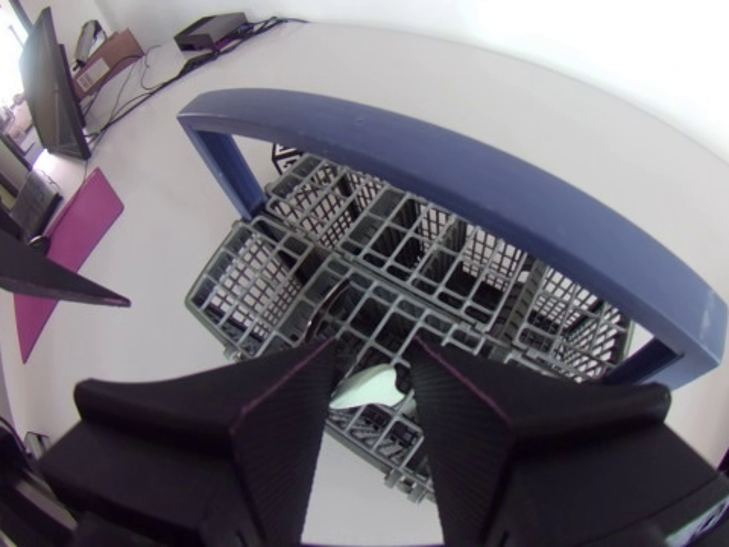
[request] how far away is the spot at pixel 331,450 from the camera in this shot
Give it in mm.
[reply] 243
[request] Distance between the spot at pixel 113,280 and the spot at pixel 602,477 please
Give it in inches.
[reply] 20.0
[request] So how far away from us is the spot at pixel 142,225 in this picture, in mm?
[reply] 411
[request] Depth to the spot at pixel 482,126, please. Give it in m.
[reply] 0.364
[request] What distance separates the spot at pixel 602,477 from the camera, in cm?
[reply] 3.0
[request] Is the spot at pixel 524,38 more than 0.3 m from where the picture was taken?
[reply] Yes.
